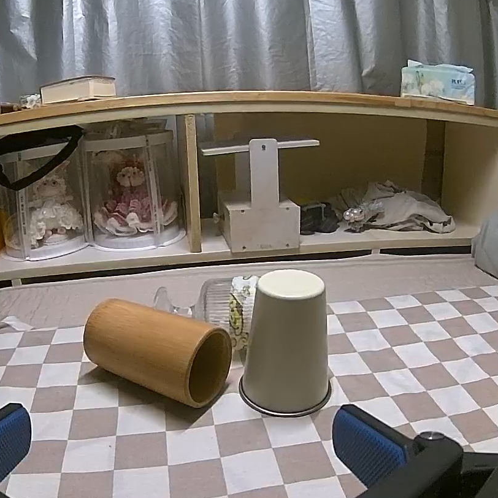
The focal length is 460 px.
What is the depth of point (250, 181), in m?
0.802
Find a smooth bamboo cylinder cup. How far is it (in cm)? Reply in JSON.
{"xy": [159, 351], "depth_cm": 36.6}
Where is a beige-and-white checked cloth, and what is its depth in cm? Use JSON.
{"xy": [134, 467], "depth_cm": 32.3}
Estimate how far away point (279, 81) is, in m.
0.980
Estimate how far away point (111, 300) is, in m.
0.425
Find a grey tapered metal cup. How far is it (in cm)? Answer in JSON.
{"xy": [284, 348], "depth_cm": 35.2}
